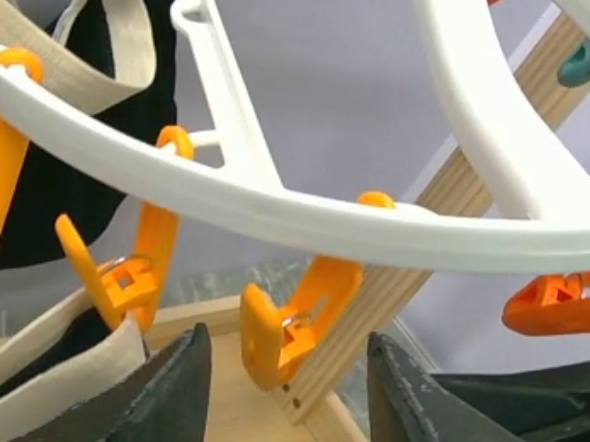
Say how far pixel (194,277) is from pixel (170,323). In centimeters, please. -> approx. 13.3cm
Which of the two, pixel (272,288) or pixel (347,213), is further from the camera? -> pixel (272,288)
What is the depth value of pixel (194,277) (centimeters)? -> approx. 77.2cm
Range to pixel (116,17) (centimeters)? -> approx. 37.1cm
